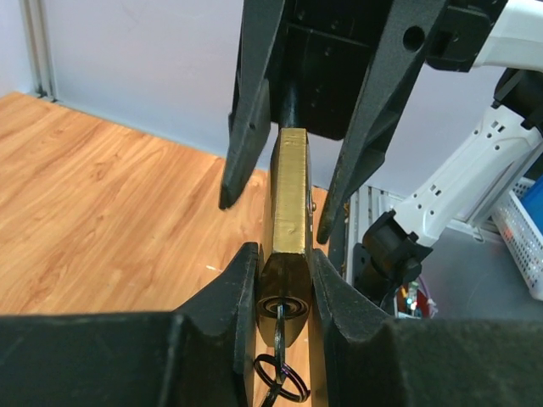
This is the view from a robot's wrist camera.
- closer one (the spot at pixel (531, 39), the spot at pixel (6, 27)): spot at pixel (531, 39)
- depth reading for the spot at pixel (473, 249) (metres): 0.75
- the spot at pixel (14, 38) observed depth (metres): 0.75
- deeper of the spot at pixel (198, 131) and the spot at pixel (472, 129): spot at pixel (198, 131)
